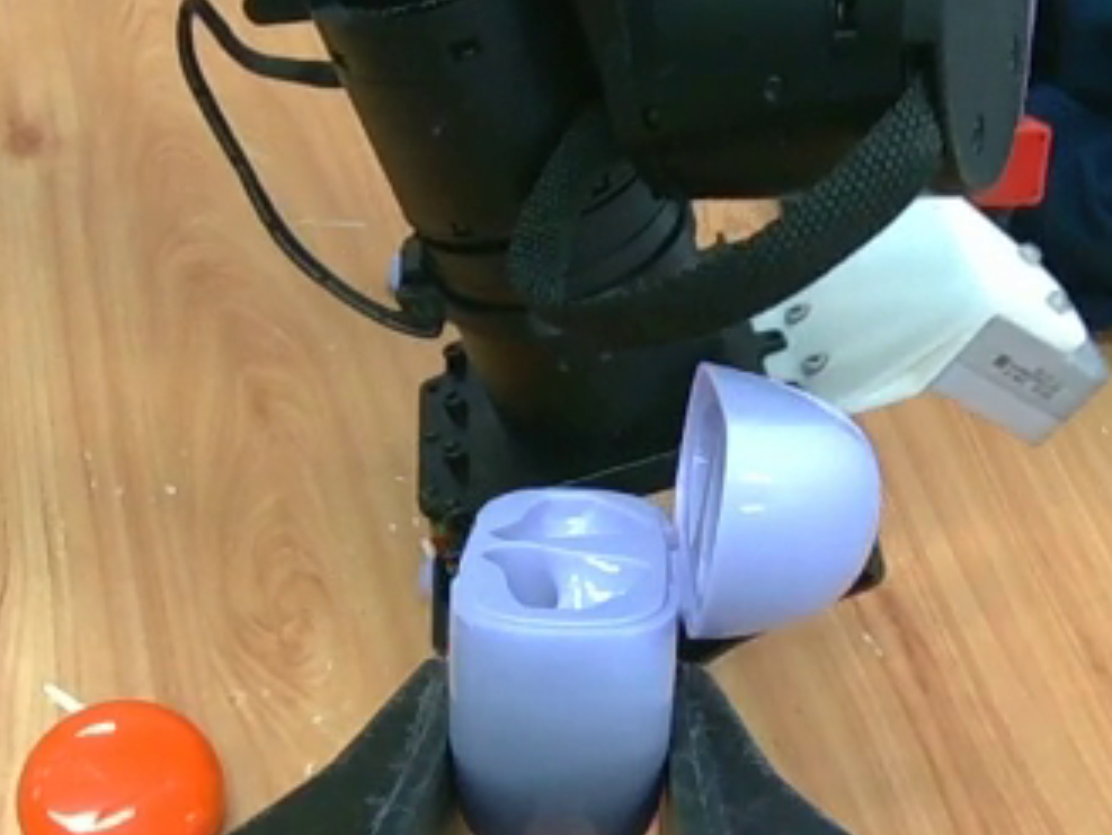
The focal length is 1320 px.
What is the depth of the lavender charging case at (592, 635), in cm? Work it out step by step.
Actual size ≈ 4.8 cm
Edges: (461, 793), (800, 389)
Size in pixels = √((800 − 461)² + (793 − 389)²) = 527 px
Distance from the camera = focal length × actual size / size in pixels = 1320 × 4.8 / 527 = 12.0 cm
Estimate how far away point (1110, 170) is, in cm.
49.4
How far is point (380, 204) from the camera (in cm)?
47.4
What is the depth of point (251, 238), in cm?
44.8
